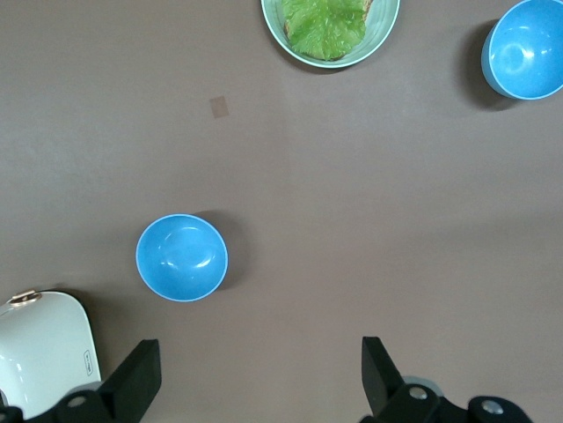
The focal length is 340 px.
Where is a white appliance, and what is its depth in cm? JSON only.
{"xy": [47, 350], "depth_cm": 46.4}
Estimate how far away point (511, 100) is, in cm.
53.8
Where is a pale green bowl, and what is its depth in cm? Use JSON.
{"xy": [388, 13], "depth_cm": 49.4}
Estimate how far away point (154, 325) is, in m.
0.58
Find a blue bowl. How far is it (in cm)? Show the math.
Pixel: (182, 257)
Edges: (136, 258), (227, 258)
Span in pixels = 227 - 136 = 91 px
Physical span ≈ 13.4 cm
Depth = focal length · physical span / span in pixels = 340 · 13.4 / 91 = 50.1 cm
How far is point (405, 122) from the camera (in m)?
0.54
